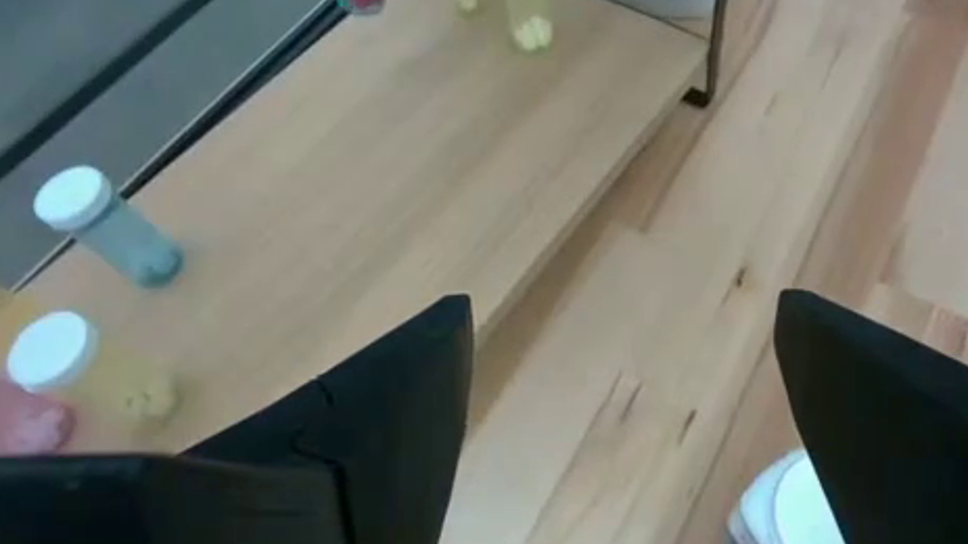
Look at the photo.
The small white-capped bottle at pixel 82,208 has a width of 24 millimeters.
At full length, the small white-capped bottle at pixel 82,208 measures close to 65 millimeters.
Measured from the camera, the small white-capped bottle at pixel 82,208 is 261 millimeters away.
